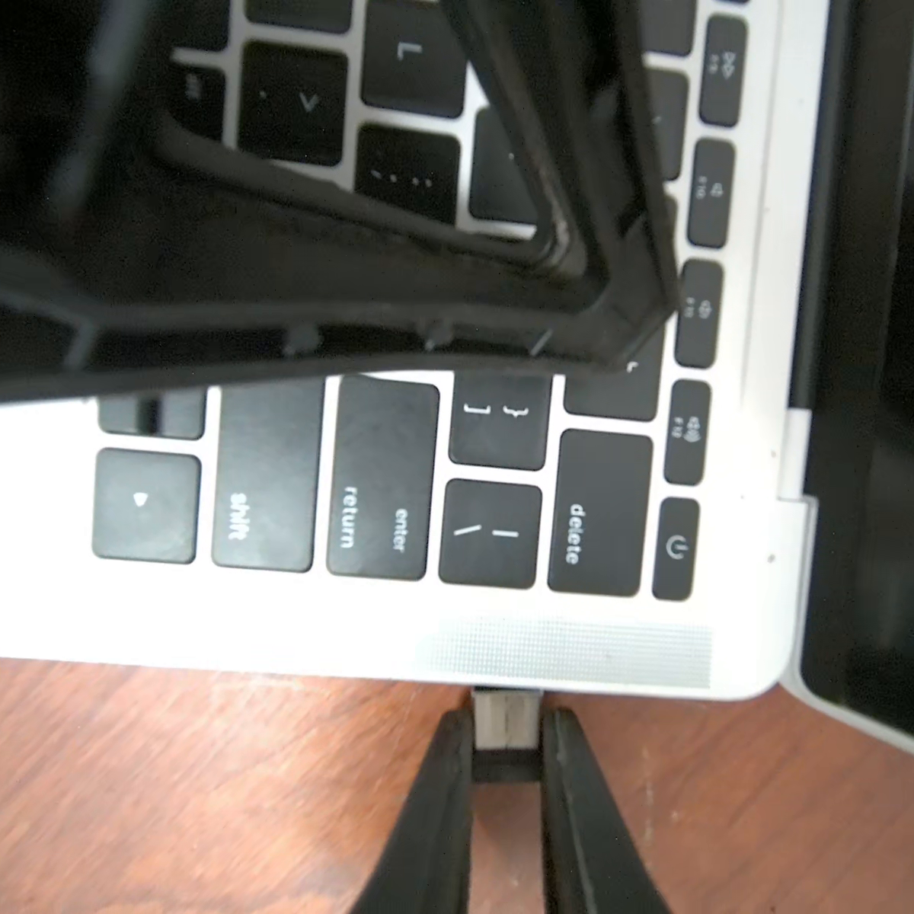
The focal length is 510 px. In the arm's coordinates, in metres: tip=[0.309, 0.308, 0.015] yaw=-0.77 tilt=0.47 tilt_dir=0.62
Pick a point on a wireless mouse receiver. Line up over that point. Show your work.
Wireless mouse receiver: at (507, 713)
Going straight down, the gripper lands at: (523, 745)
Error right in the image ≈ -0.002 m
Error up in the image ≈ 0.006 m
Image right, in the arm's axes = (cos(yaw), sin(yaw)) = (cos(-0.77), sin(-0.77)) = (0.718, -0.696)
Image up, in the arm's axes = (-sin(yaw), cos(yaw)) = (0.696, 0.718)
Move = error right × image right + error up × image up = -0.002 × (0.718, -0.696) + 0.006 × (0.696, 0.718) = (0.003, 0.006) m
New position = tip + move = (0.309, 0.308) + (0.003, 0.006) = (0.312, 0.314) m
Distance to move = √(0.003² + 0.006²) = 0.007 m
Lined up before the move (within 0.02 m)? 0.007 < 0.02, so yes
